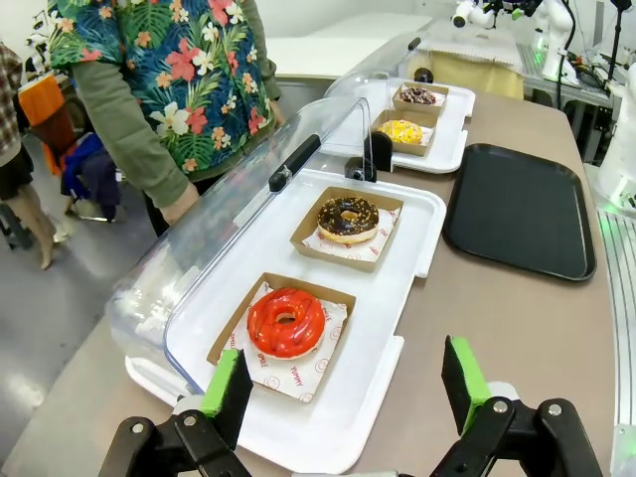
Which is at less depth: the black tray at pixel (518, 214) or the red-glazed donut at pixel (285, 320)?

The red-glazed donut

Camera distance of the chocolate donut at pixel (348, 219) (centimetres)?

55.2 centimetres

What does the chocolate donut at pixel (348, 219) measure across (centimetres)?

9.1 centimetres

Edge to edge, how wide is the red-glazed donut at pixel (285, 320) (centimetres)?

9.3 centimetres

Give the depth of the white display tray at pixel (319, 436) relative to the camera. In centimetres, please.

34.3 centimetres

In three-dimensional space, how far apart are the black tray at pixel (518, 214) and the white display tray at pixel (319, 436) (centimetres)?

48.1 centimetres

